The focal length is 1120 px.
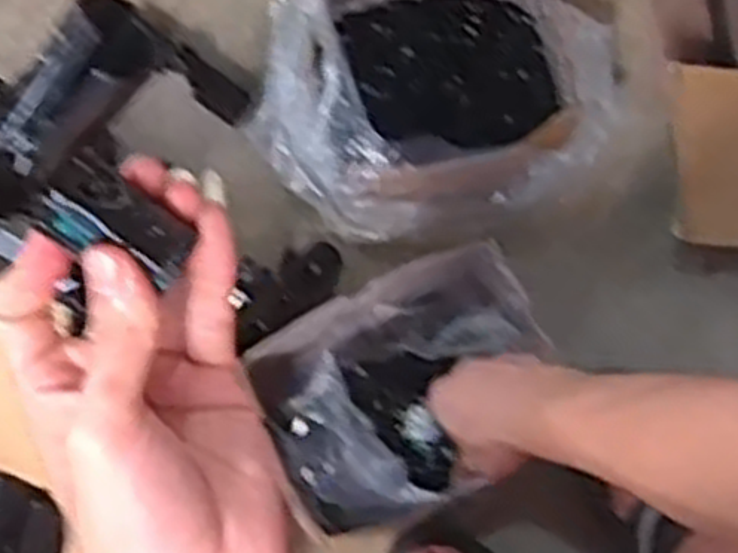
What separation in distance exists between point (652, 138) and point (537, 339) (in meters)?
0.215

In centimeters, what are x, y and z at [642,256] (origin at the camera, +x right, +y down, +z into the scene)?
(21.2, -1.8, 89.2)

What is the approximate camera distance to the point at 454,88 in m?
0.900

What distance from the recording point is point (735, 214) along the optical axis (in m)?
0.844

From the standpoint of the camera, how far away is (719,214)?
837 millimetres

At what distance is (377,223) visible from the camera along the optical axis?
2.767 feet

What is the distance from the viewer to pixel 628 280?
2.907 feet

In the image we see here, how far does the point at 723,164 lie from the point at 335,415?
1.126 feet

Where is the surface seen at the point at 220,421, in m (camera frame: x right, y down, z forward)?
(-0.053, 0.051, 0.404)

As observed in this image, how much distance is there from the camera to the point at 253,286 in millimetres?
783

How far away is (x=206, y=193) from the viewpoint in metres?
0.385

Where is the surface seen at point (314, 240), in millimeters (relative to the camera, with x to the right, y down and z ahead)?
(-44, -31, 894)

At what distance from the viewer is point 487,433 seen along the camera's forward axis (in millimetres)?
709

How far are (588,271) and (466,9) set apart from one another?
231mm

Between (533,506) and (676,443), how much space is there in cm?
31.8

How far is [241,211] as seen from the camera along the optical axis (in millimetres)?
929

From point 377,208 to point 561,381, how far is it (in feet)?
0.744
